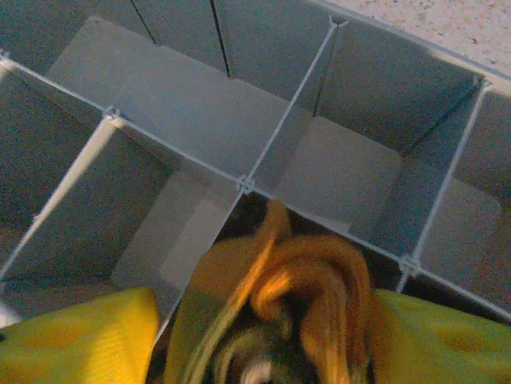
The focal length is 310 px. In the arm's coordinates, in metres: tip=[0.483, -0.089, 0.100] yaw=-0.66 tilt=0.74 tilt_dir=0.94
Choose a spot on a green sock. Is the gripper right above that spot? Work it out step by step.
Green sock: pixel (231, 354)
Going straight down, the gripper lands at: (259, 306)
Error right in the picture ≈ -0.006 m
Error up in the picture ≈ -0.010 m
Picture right, in the arm's axes = (cos(yaw), sin(yaw)) = (cos(-0.66), sin(-0.66)) = (0.790, -0.613)
Picture up, in the arm's axes = (-sin(yaw), cos(yaw)) = (0.613, 0.790)
Move = error right × picture right + error up × picture up = -0.006 × (0.790, -0.613) + (-0.010) × (0.613, 0.790) = (-0.011, -0.004) m
New position = tip + move = (0.483, -0.089) + (-0.011, -0.004) = (0.472, -0.093) m
Length of the move = √((-0.011)² + (-0.004)²) = 0.012 m
Lined up (within 0.02 m)? 0.012 < 0.02, so yes
